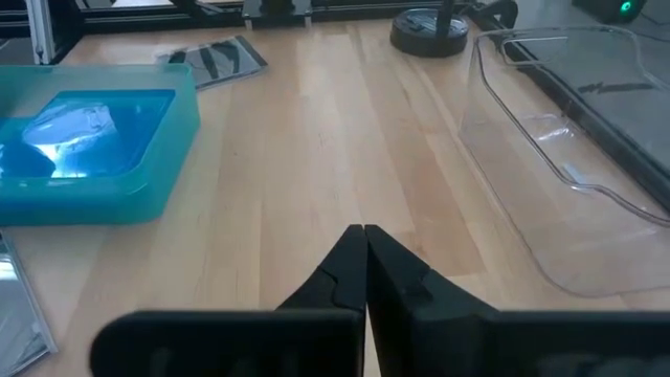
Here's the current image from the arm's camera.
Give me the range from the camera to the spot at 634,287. Approx. 10.3 inches.
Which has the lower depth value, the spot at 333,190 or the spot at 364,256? The spot at 364,256.
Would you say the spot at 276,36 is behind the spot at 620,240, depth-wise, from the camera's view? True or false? True.
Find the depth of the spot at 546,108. Approx. 17.0 inches.
